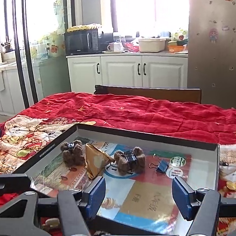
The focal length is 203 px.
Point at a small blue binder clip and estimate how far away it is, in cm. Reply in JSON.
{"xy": [162, 167], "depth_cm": 35.1}
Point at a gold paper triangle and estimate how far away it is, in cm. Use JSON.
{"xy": [96, 163], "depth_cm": 33.6}
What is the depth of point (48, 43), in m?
1.907
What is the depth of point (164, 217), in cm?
25.8
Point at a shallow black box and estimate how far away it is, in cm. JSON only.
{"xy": [152, 140], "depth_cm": 40.0}
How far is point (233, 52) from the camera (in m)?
1.169
